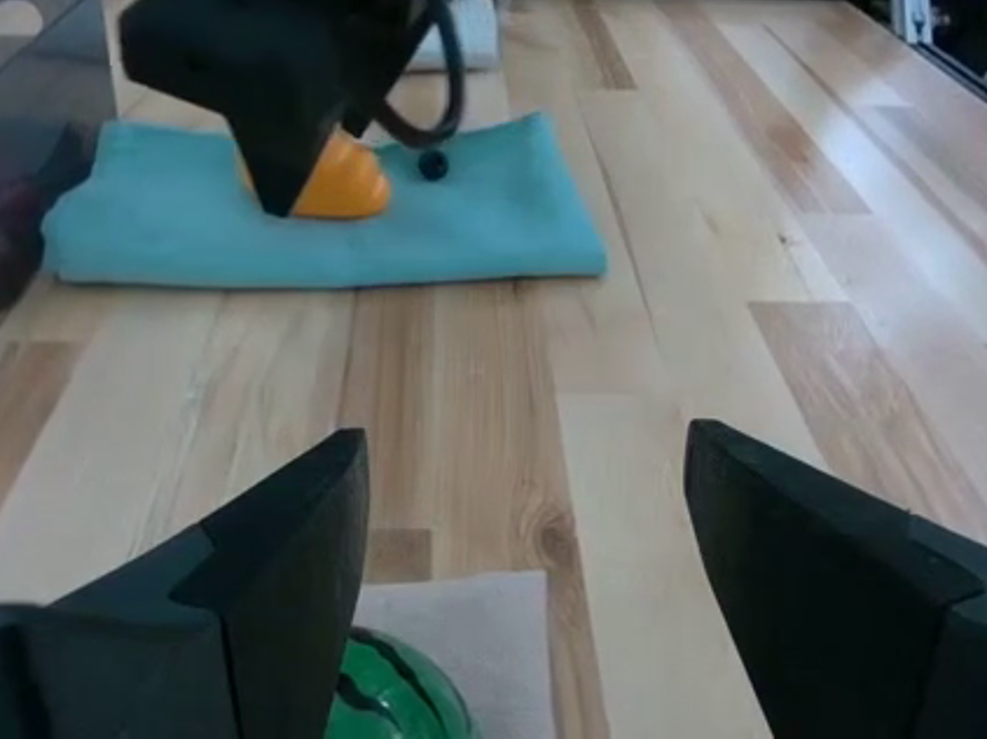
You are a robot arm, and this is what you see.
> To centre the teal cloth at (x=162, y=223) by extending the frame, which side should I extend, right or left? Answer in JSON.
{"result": "left"}
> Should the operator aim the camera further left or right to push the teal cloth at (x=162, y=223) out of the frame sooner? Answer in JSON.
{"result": "right"}
